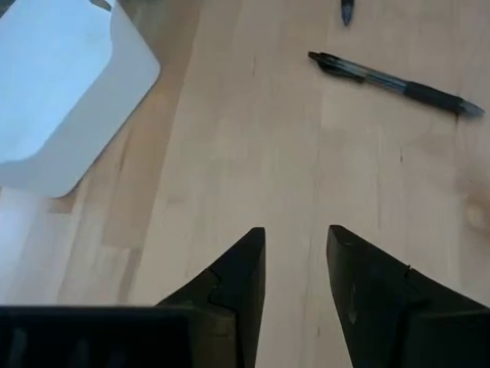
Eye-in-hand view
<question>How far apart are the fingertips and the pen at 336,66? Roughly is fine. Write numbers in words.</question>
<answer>twenty-one centimetres</answer>
